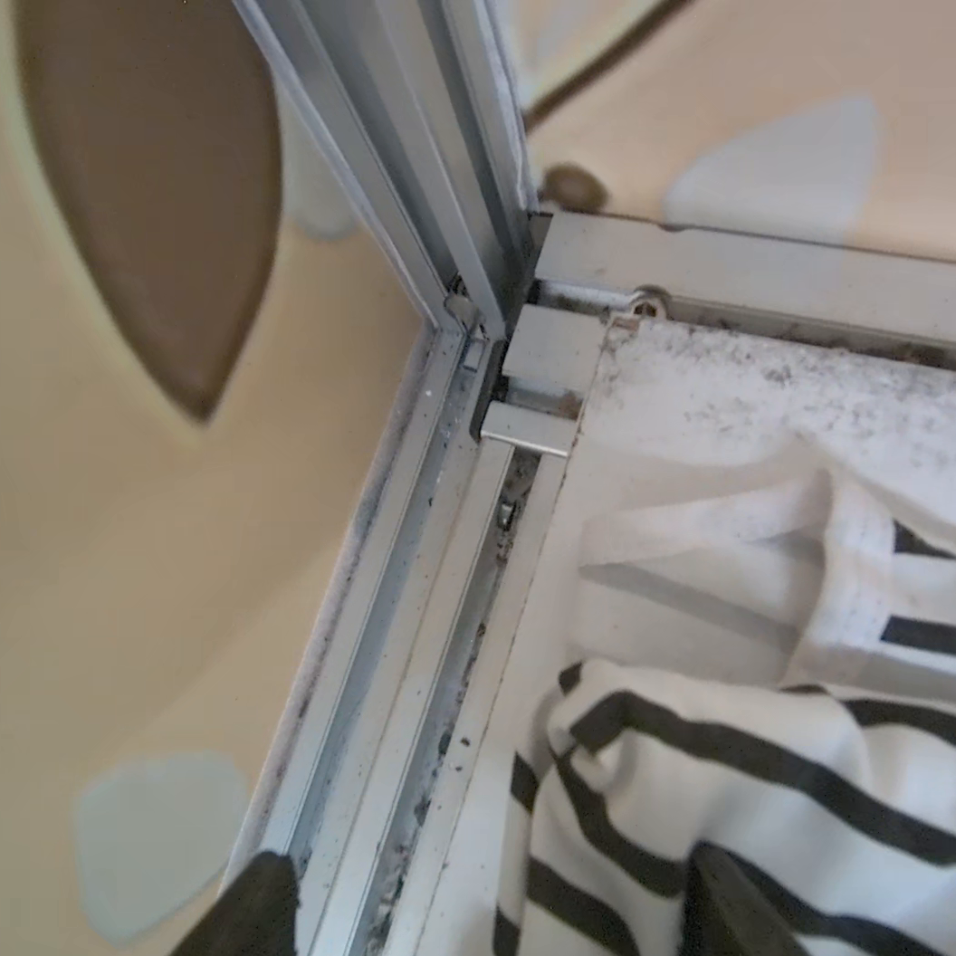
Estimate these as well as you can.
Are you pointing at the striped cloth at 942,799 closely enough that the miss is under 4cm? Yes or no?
No.

